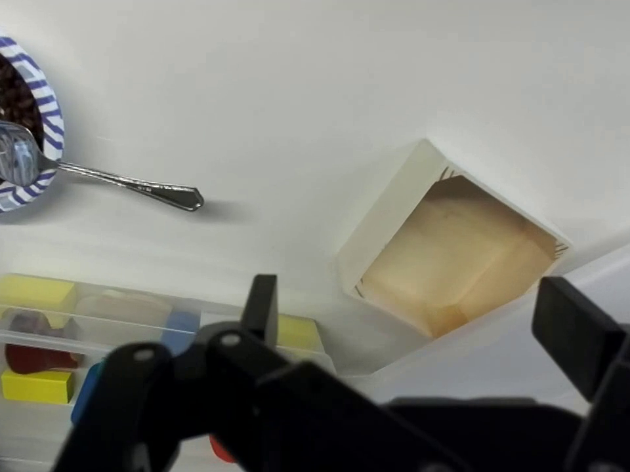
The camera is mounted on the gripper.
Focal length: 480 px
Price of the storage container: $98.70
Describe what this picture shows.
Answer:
A black gripper is over a white surface with an open box, a clear container of colourful items, and a striped bowl with a fork resting on it.
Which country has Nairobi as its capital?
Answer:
Kenya
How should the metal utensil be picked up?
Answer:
Grasp it by its handle and lift it gently so the bowl's contents don't spill.
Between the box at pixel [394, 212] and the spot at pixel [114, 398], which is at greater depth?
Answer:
The box at pixel [394, 212]
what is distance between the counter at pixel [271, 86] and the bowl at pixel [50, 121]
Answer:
159 mm
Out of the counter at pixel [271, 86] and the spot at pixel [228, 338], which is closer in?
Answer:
The spot at pixel [228, 338]
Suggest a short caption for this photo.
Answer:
Gripper above a white tabletop
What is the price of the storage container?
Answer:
$98.70
